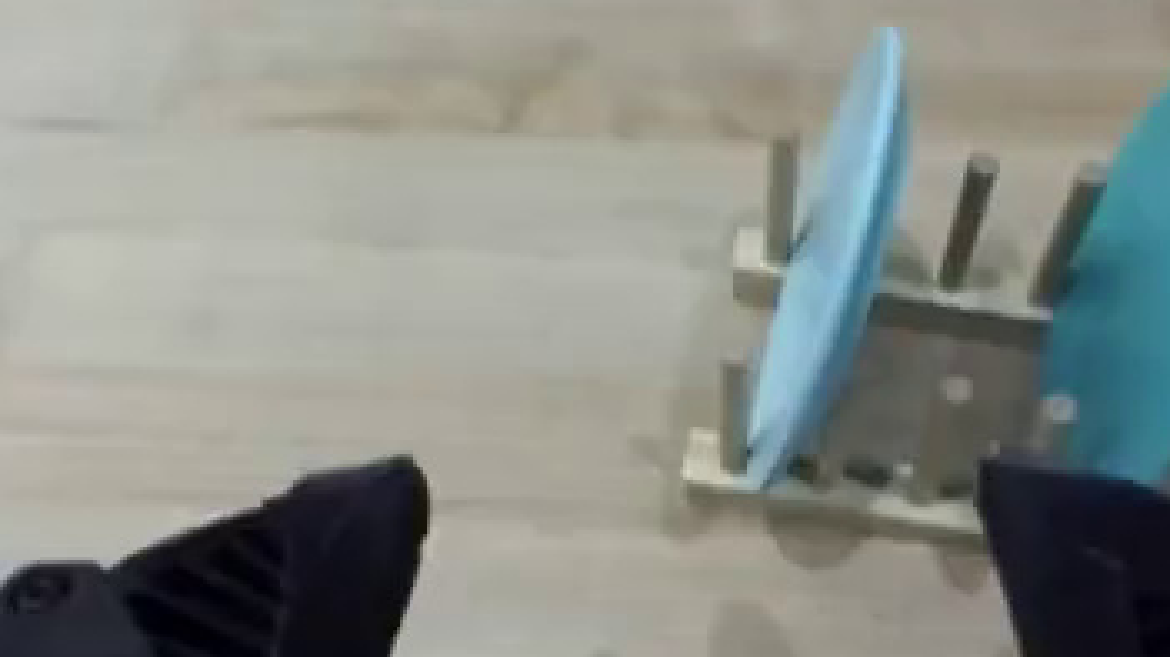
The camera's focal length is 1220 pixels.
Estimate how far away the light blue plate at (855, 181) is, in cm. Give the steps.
True size ≈ 10.0 cm
Edges: (779, 476), (893, 30)
Apparent size = √((893 - 779)² + (476 - 30)²) = 460 px
Distance = focal length × true size / apparent size = 1220 × 10.0 / 460 = 26.5 cm
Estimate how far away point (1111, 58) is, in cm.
41.0
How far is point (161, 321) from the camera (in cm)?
37.0
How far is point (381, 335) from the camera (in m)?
0.36
